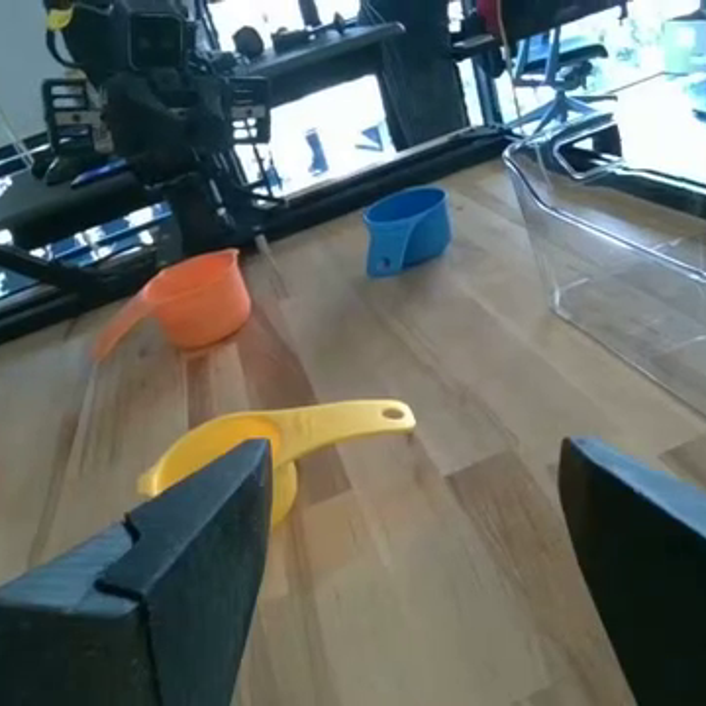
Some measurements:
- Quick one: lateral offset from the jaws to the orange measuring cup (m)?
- 0.146 m left.
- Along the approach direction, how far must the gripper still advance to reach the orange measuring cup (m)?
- Approximately 0.400 m.
